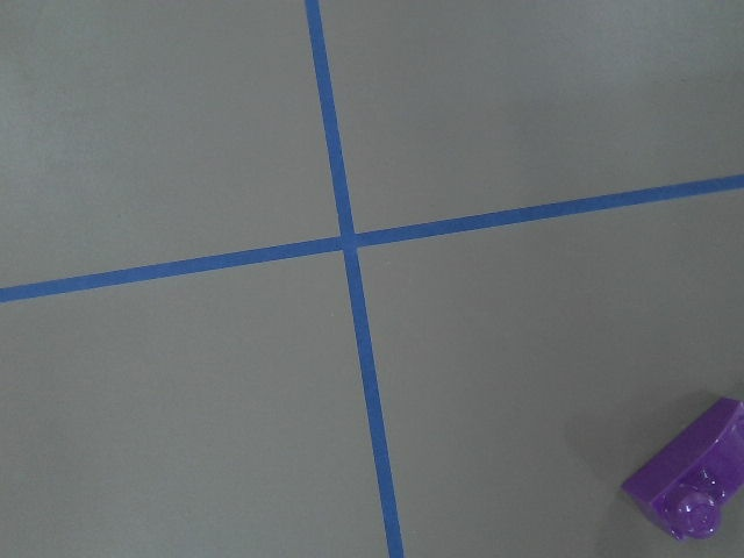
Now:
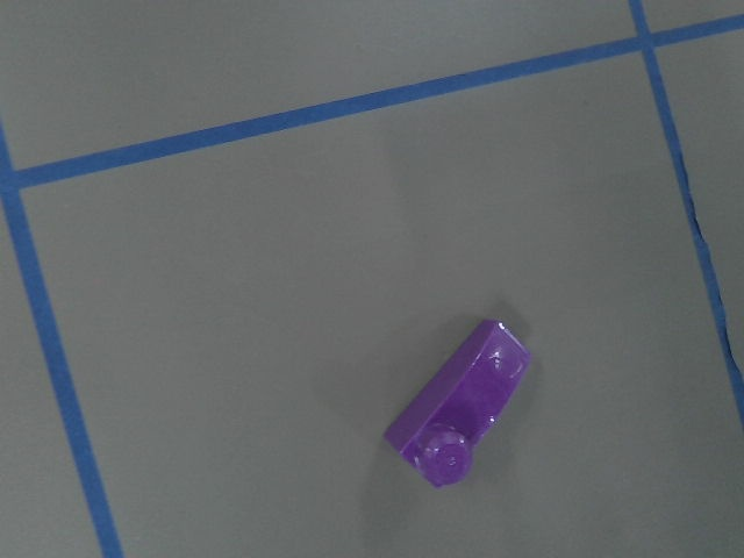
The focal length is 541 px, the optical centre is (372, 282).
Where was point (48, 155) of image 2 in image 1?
[379, 224]
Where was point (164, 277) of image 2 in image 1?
[453, 326]
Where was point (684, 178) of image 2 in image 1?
out of view
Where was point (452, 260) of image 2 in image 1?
[696, 340]
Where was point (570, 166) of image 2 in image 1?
out of view
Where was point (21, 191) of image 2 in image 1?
[358, 249]
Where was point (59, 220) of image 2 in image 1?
[382, 273]
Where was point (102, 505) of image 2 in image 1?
[389, 501]
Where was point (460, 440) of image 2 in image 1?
[710, 501]
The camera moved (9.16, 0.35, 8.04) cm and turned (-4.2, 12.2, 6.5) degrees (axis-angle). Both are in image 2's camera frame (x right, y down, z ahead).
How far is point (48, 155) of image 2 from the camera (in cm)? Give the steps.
Match in image 1: (379, 224)
Lens distortion: small
Without the rotation = (379, 224) rotated by (4.2, -12.2, -6.5) degrees = (253, 188)
Parallax in x = 253 - 48 = 205 px
Pixels from centre = 253 - 372 = -119 px
Depth = (focal length × move right - pixels from centre × move ahead) / parallax = (541 × 9.16 - (-119) × 8.04) / 205 = (4955.56 - (-956.76)) / 205 = 5912.32 / 205 = 28.8 cm
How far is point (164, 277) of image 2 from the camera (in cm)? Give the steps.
Match in image 1: (453, 326)
Lens distortion: small
Without the rotation = (453, 326) rotated by (4.2, -12.2, -6.5) degrees = (339, 283)
Parallax in x = 339 - 164 = 175 px
Pixels from centre = 339 - 372 = -33 px
Depth = (focal length × move right - pixels from centre × move ahead) / parallax = (541 × 9.16 - (-33) × 8.04) / 175 = (4955.56 - (-265.32)) / 175 = 5220.88 / 175 = 29.8 cm
